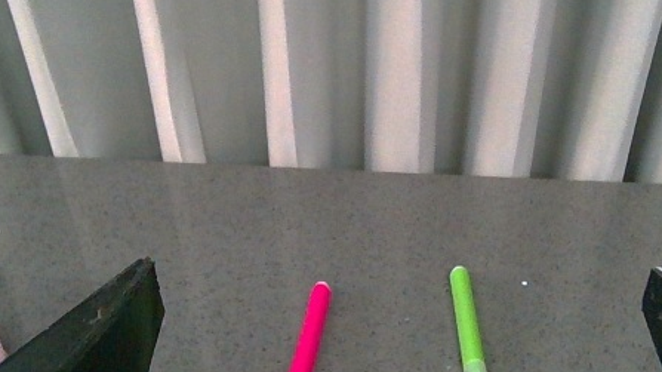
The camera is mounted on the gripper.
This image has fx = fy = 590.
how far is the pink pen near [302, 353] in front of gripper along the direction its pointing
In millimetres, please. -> 207 millimetres
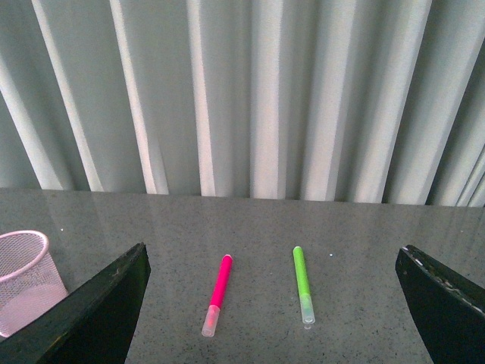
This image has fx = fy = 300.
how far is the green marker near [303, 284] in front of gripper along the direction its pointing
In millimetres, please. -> 220 millimetres
